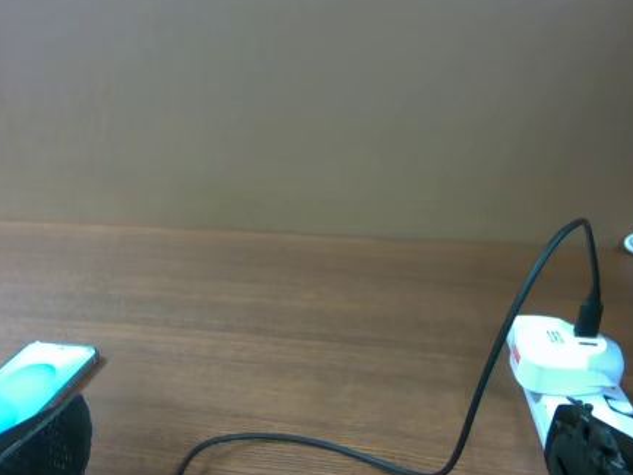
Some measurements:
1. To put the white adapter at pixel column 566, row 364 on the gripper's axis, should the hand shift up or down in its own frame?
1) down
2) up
1
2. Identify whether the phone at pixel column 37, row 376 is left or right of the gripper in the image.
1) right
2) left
2
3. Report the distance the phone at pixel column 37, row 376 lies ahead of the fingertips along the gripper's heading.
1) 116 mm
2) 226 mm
2
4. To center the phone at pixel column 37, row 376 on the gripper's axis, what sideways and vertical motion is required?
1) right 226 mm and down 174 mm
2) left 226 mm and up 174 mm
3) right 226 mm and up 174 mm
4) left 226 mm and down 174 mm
4
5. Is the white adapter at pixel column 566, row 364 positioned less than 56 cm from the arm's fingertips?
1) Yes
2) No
1
